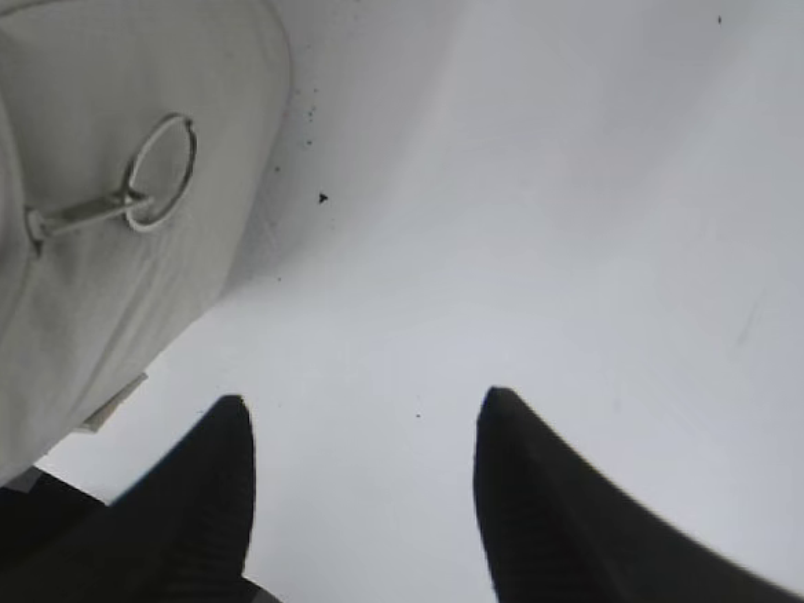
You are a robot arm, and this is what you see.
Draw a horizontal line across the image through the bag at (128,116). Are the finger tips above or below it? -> Below.
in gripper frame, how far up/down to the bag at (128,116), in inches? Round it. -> Up 2 inches.
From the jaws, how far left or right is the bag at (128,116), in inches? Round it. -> Left 2 inches.
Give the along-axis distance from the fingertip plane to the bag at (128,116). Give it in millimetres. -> 56 millimetres.
